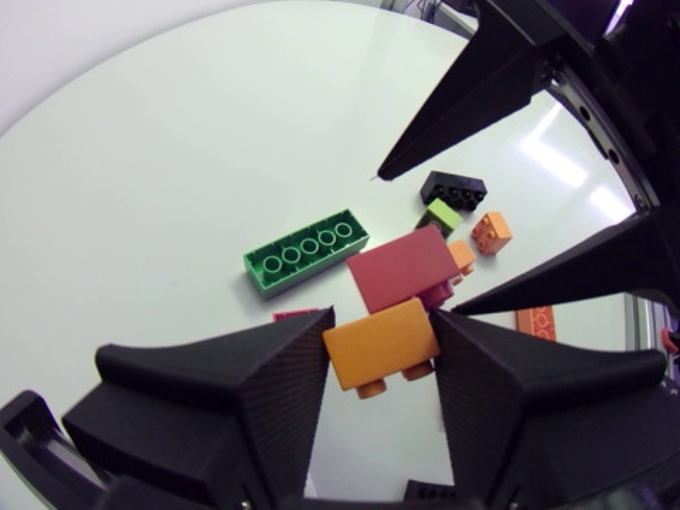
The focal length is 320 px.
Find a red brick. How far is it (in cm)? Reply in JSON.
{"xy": [401, 267], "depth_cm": 9.9}
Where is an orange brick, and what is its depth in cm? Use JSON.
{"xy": [381, 352], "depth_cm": 8.9}
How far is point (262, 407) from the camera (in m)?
0.05
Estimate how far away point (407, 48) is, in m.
0.58
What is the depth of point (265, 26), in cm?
48.7
